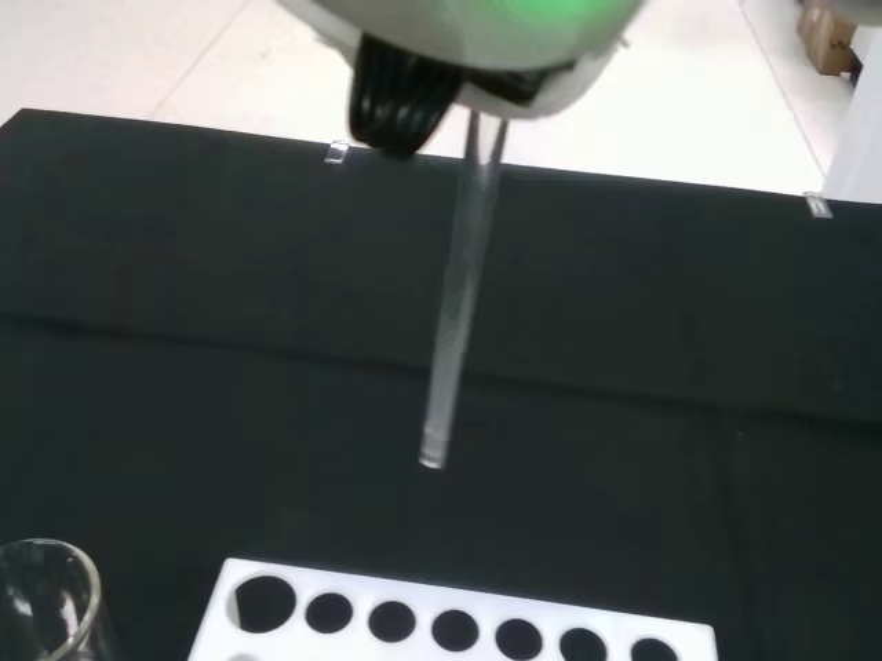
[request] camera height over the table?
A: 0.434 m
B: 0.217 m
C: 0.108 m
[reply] A
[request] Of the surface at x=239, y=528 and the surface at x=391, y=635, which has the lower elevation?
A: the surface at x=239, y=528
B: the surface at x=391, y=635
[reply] A
